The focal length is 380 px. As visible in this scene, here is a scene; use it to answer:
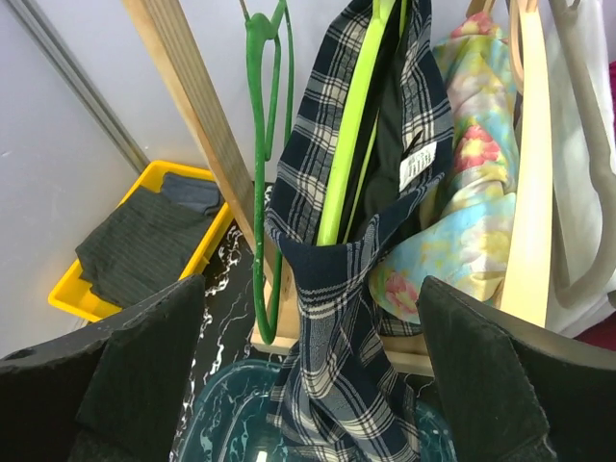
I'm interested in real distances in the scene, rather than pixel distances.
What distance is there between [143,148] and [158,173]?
64mm

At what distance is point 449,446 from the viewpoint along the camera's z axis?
1.734 feet

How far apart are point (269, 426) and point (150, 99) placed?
0.623 metres

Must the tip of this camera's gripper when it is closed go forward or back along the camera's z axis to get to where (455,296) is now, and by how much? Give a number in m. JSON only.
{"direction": "back", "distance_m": 0.034}

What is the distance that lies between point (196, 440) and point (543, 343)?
59.5 centimetres

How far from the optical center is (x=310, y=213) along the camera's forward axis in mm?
296

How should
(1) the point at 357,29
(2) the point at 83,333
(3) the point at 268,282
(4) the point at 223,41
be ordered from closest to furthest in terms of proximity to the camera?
(2) the point at 83,333 → (1) the point at 357,29 → (4) the point at 223,41 → (3) the point at 268,282

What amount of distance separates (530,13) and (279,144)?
55.6 centimetres

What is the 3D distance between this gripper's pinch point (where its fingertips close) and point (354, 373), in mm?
162

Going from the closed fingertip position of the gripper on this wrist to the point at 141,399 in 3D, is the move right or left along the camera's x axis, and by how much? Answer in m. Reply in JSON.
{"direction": "left", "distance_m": 0.042}

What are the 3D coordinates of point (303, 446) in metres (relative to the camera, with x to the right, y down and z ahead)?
(-0.009, 0.224, 0.398)

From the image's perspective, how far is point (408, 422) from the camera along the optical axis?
0.398 meters

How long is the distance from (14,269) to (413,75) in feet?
2.325

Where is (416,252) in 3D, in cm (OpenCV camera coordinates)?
(8.5, 1.4, 30.5)

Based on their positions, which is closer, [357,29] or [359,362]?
[359,362]

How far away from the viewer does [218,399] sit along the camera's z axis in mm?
564

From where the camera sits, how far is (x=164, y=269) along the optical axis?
0.723 metres

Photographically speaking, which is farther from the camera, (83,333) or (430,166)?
(430,166)

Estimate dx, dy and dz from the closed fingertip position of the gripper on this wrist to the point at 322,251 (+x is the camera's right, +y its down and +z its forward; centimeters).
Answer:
(0.8, -1.0, 5.6)

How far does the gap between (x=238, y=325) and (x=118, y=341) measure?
2.023 feet

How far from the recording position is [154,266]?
73.2cm

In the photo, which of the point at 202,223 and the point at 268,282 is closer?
the point at 268,282

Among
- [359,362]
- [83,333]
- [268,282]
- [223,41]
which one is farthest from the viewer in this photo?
[268,282]

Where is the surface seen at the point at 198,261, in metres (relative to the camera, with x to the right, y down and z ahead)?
(-0.212, 0.049, 0.707)

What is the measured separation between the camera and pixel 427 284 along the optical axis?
0.448ft

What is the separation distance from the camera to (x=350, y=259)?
0.706 feet

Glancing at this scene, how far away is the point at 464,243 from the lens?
27.5 cm
